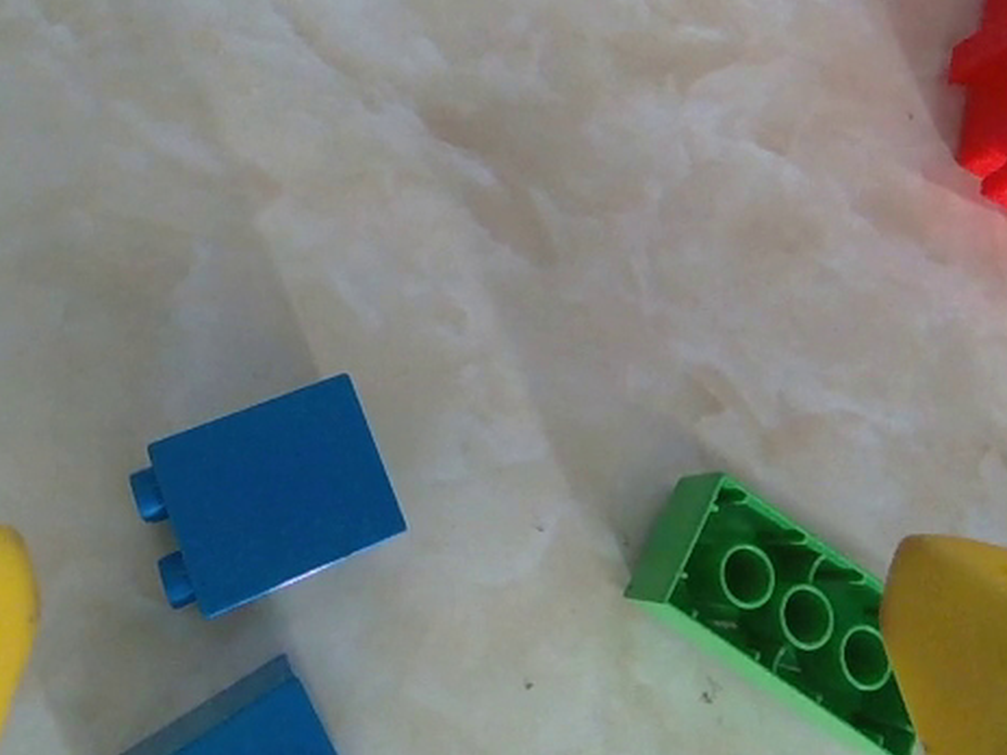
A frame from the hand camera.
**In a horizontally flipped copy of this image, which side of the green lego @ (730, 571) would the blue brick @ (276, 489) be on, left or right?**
right

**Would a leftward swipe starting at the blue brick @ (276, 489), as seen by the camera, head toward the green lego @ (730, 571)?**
no

